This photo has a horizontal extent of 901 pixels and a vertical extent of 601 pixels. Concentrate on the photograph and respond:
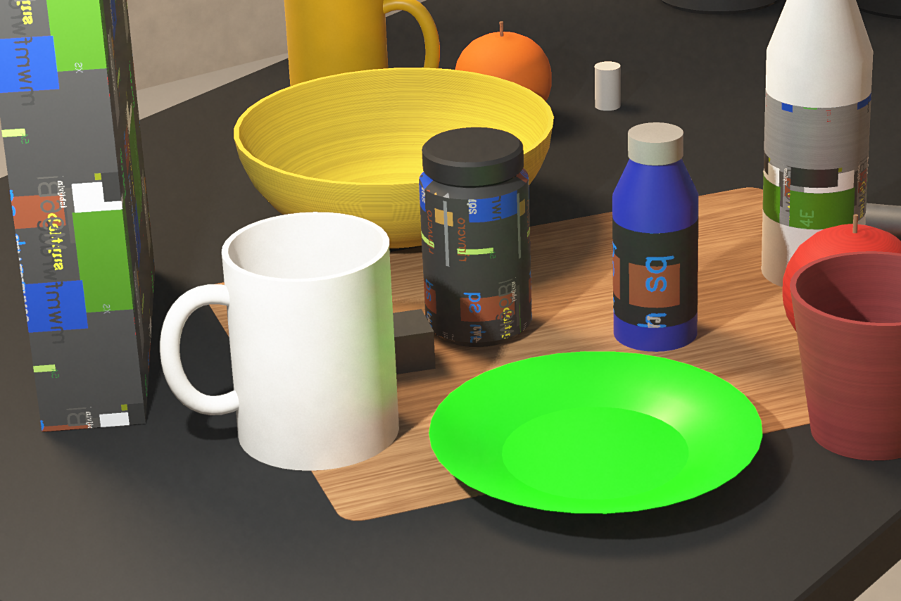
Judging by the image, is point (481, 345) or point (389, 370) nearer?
point (389, 370)

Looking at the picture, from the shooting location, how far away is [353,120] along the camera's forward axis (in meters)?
1.500

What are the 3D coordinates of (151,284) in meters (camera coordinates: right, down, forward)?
(-0.177, -0.009, 1.344)

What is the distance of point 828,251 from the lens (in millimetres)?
1218

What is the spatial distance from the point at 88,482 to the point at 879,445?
0.402 metres

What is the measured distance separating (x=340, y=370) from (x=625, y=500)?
0.158 m

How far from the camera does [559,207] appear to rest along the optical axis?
145.0 centimetres

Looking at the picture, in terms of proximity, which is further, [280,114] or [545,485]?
[280,114]

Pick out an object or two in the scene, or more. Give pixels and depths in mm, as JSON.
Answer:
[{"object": "mug", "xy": [301, 340], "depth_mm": 1126}, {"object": "plate", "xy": [595, 432], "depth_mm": 1175}]

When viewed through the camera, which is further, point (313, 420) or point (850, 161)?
point (850, 161)

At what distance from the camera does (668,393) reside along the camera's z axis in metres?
1.195

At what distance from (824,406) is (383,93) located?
47.0 centimetres

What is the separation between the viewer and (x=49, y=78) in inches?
44.15

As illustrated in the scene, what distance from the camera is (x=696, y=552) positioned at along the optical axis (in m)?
1.075

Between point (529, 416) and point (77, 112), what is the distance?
282 millimetres

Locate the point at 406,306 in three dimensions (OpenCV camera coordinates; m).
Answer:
(-0.026, 0.004, 1.327)

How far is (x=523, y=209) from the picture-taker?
4.103 ft

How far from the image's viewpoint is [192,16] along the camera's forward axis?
4189 mm
